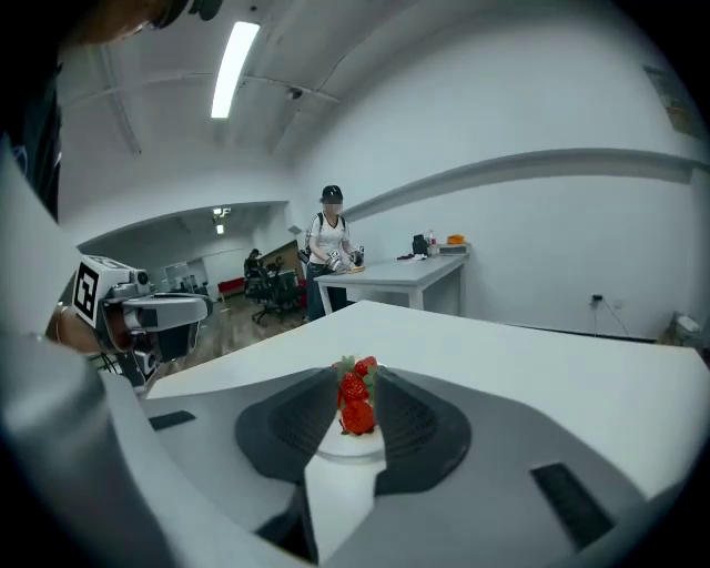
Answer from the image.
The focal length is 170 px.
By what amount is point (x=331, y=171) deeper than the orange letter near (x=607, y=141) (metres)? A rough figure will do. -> I can't spot any orange letter.
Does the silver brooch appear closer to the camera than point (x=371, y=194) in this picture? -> I don't see a silver brooch.
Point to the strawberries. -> (x=355, y=403)
